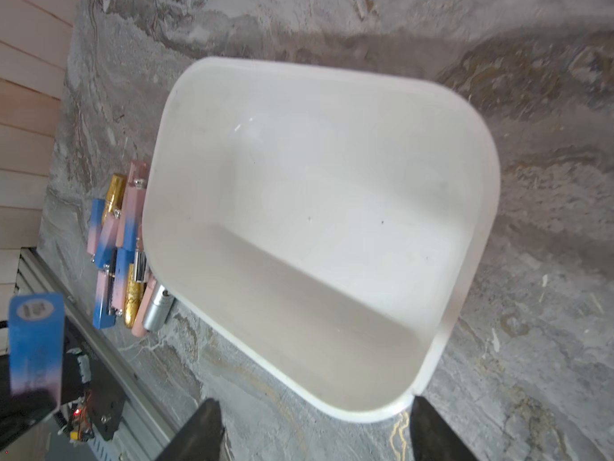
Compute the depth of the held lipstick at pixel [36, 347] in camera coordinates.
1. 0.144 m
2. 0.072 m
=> 1
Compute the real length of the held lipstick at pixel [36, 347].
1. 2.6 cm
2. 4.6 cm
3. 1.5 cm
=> 2
